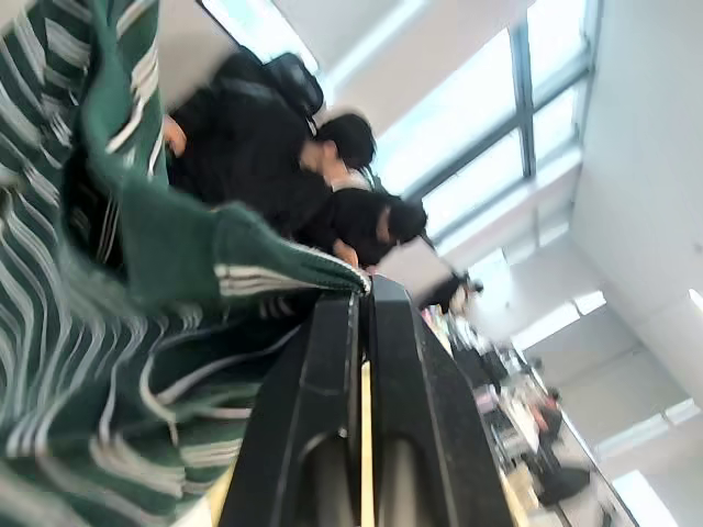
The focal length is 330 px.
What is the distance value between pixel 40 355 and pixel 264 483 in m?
0.17

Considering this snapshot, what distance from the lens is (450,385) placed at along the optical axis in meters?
0.06

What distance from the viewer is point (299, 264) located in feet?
0.26

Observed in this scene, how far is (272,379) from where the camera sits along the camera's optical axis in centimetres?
6.1

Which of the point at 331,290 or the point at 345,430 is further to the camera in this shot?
the point at 331,290

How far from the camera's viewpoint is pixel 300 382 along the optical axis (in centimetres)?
6.0

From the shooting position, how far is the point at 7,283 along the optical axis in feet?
0.54

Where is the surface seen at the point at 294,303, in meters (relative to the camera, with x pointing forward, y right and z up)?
(0.085, -0.016, -0.007)

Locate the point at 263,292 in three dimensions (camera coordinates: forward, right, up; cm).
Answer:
(8.3, -2.3, -0.4)

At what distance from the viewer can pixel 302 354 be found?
65 mm

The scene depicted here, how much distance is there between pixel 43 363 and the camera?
6.08 inches

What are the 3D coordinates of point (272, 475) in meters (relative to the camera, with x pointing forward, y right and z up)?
(0.052, -0.013, -0.031)

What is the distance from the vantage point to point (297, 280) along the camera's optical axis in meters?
0.08

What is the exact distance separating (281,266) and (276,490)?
46 mm

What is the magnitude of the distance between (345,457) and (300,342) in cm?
2.3

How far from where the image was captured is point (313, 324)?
71 millimetres

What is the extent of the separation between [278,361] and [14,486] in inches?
4.26
